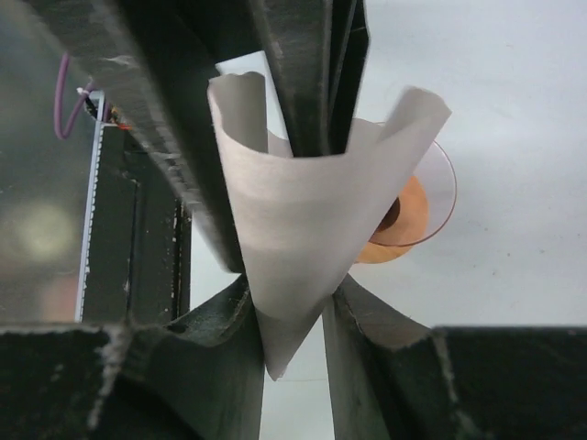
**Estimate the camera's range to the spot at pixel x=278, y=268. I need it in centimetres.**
8.5 cm

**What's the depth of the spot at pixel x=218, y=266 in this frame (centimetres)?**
50.5 cm

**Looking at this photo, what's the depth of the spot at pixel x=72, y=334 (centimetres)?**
3.4 cm

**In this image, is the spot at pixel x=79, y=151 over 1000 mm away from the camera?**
no

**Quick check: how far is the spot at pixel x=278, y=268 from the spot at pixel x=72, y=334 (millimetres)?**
54 mm

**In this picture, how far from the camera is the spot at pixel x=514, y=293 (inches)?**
19.6 in

